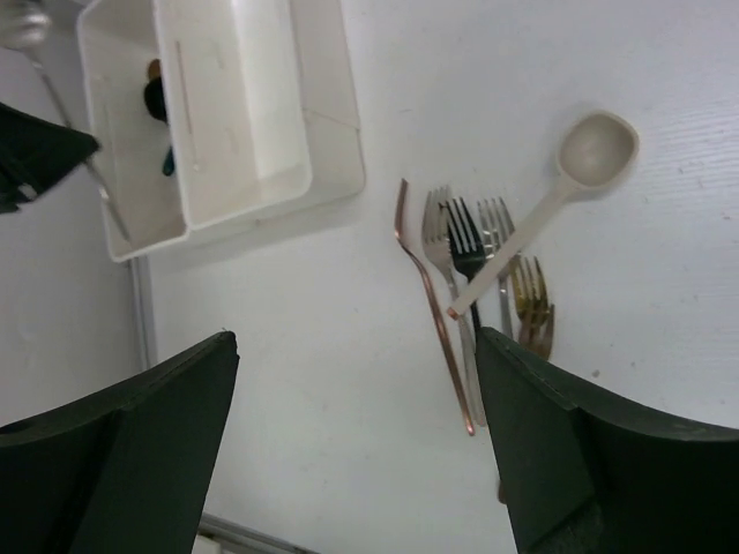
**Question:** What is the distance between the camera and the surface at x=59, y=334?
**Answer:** 24.8 in

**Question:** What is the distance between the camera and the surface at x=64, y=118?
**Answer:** 26.1 in

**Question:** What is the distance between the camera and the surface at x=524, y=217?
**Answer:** 13.1 in

